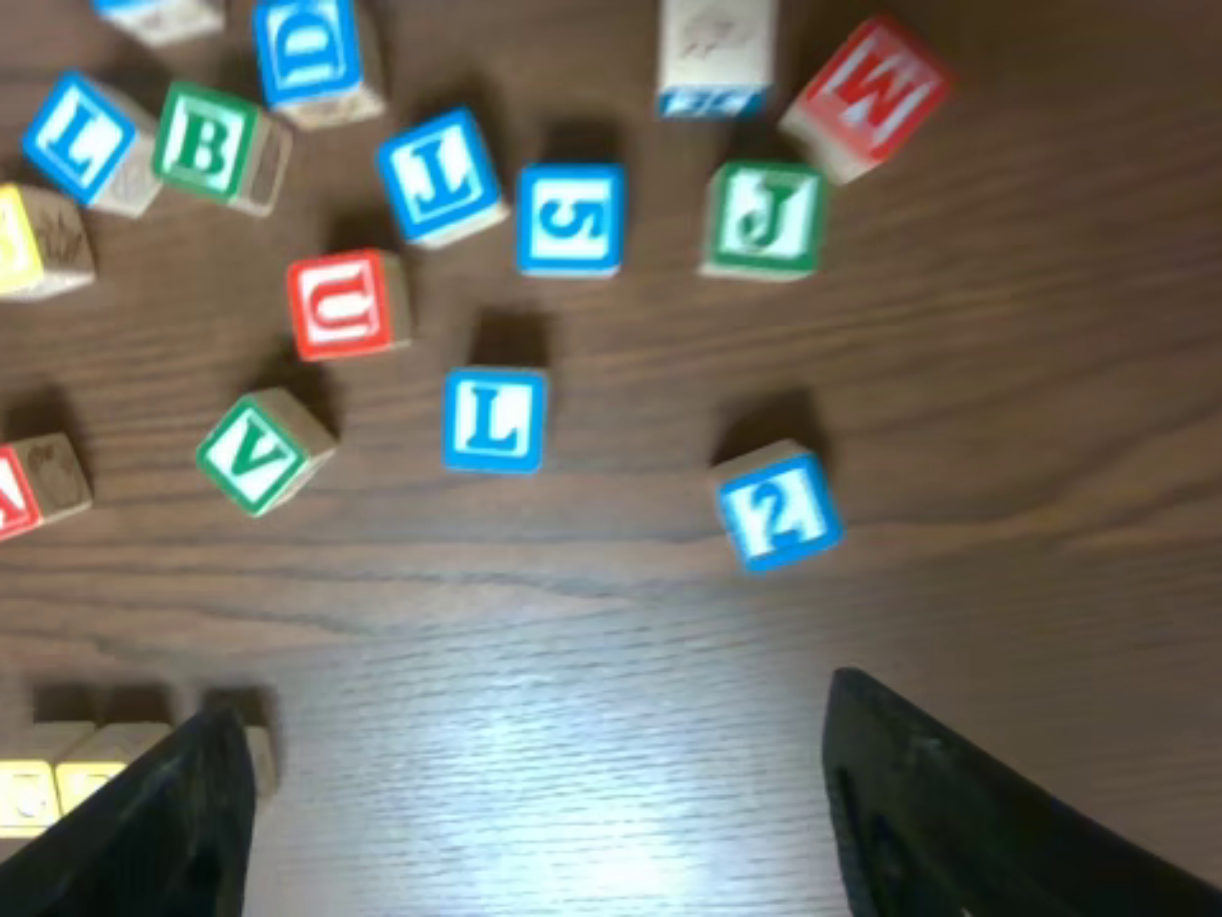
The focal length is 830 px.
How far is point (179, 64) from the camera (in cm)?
28.1
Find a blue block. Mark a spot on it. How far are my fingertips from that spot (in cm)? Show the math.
Where the fingertips would meet: pixel (512, 758), depth ≈ 9.5 cm
Blue block: pixel (490, 396), depth ≈ 25.6 cm
Ahead = object depth − fingertip depth = 25.6 − 9.5 = 16.1 cm
Right of the fingertips ≈ -0.7 cm
Down from the fingertips ≈ -5.3 cm
Distance = √(ahead² + right² + down²) = √(16.1² + (-0.7)² + (-5.3)²) = 17.0 cm
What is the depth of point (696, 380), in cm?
27.7
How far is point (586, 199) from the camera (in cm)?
24.3
